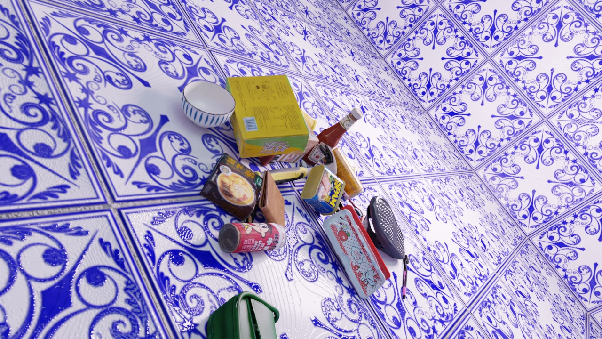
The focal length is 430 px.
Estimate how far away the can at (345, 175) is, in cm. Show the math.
Edges: (334, 147), (358, 194)
Actual span ≈ 15.1 cm
Span in pixels = sqrt((358 - 334)^2 + (194 - 147)^2) = 53 px
Distance = focal length * actual span / span in pixels = 430 * 15.1 / 53 = 122.5 cm
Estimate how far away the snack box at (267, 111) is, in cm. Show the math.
Edges: (230, 121), (305, 121)
Actual span ≈ 17.6 cm
Span in pixels = 305 - 230 = 75 px
Distance = focal length * actual span / span in pixels = 430 * 17.6 / 75 = 100.9 cm
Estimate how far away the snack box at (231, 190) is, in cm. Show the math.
Edges: (209, 174), (257, 206)
Actual span ≈ 11.6 cm
Span in pixels = sqrt((257 - 209)^2 + (206 - 174)^2) = 58 px
Distance = focal length * actual span / span in pixels = 430 * 11.6 / 58 = 86.0 cm
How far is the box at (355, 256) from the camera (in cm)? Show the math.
Edges: (334, 213), (377, 290)
Actual span ≈ 20.9 cm
Span in pixels = sqrt((377 - 334)^2 + (290 - 213)^2) = 88 px
Distance = focal length * actual span / span in pixels = 430 * 20.9 / 88 = 102.1 cm
